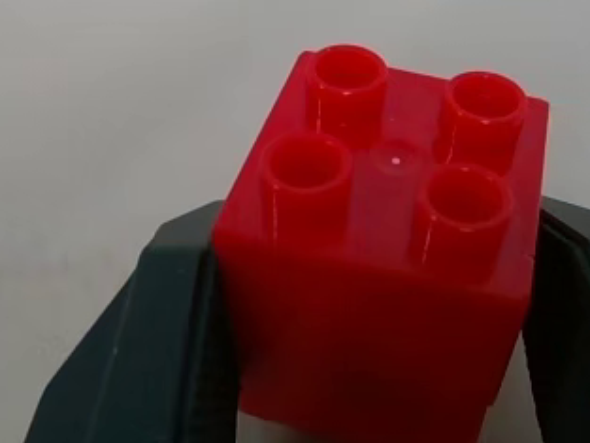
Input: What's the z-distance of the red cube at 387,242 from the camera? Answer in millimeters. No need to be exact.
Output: 73 millimetres.
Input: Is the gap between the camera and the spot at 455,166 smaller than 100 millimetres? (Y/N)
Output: Y.
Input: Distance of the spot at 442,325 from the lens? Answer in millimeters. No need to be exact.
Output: 73 millimetres.
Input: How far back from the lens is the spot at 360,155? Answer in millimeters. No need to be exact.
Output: 84 millimetres.
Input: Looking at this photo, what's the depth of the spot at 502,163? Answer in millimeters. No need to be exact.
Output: 82 millimetres.
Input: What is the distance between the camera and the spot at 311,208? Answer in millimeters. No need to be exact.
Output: 73 millimetres.
